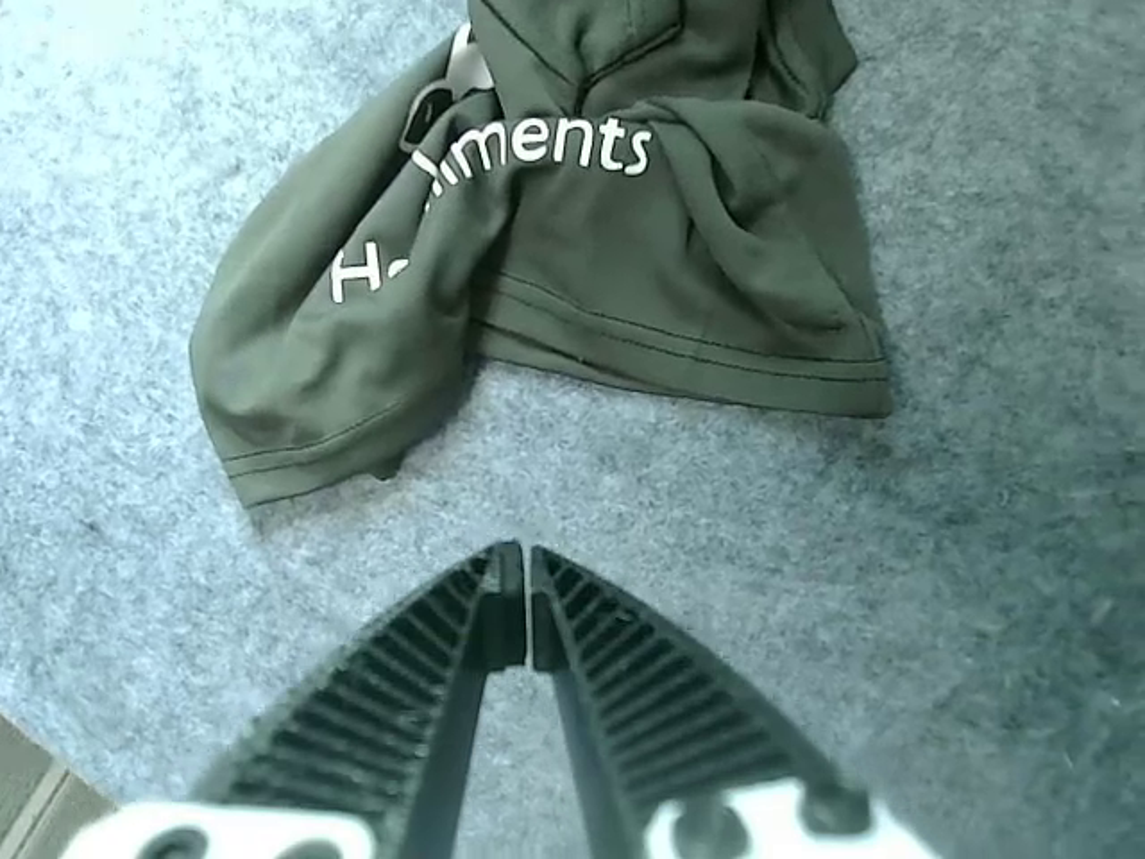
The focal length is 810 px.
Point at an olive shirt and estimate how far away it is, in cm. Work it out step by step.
Position in the image: (591, 235)
Endpoints: (217, 274), (854, 183)
Size in pixels = √((854 − 217)² + (274 − 183)²) = 643 px
Actual size ≈ 21.9 cm
Depth = focal length × actual size ÷ size in pixels = 810 × 21.9 ÷ 643 = 27.6 cm
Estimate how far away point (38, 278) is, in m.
0.316
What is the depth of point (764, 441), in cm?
27.1
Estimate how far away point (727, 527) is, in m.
0.270
